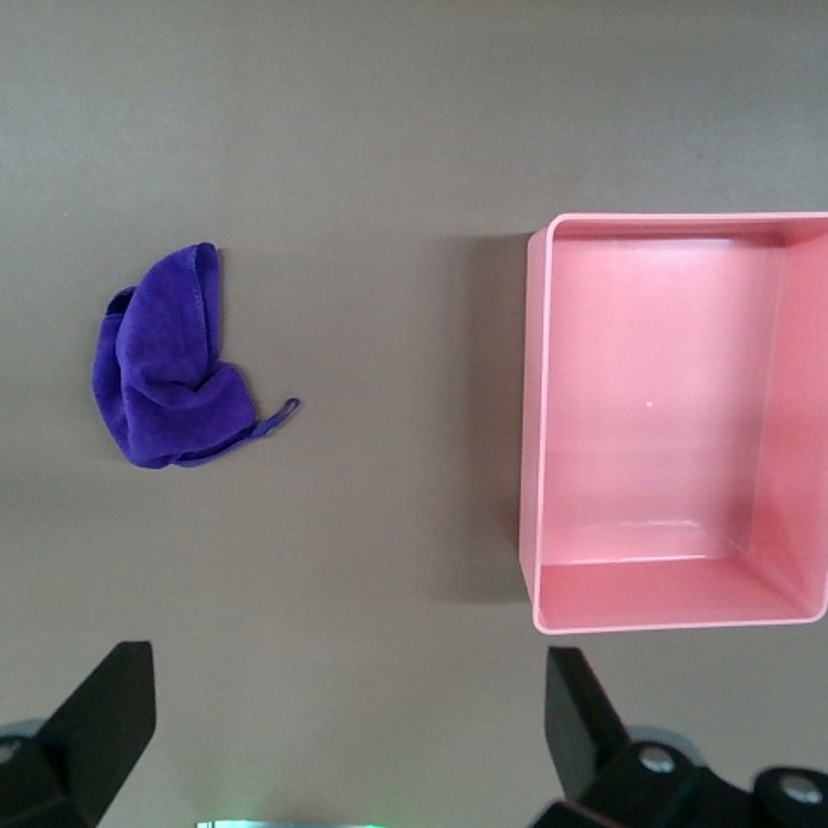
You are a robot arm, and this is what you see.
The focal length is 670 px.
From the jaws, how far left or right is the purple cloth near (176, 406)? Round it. 16cm left
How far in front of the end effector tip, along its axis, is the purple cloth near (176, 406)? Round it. 35cm
